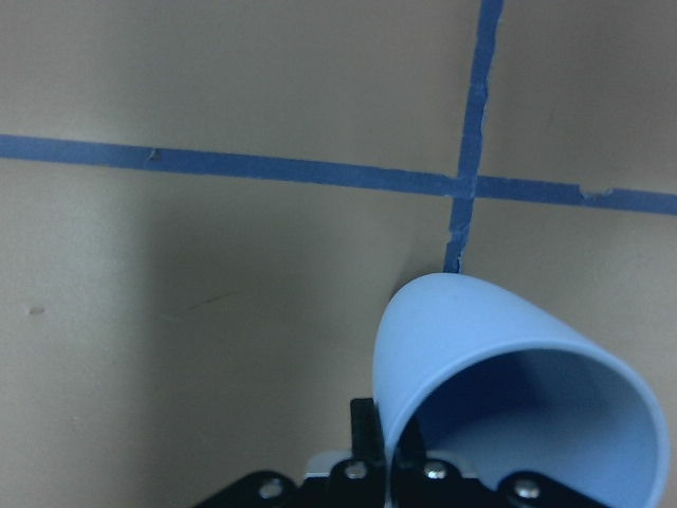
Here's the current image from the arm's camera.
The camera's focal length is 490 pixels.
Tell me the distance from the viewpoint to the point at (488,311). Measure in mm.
About 174 mm
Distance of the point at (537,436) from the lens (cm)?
About 18.8 cm
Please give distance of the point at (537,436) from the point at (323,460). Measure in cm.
About 10.7 cm
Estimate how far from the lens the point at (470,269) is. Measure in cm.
About 23.0 cm
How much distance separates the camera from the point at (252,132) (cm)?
About 21.1 cm
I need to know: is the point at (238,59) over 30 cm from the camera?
No
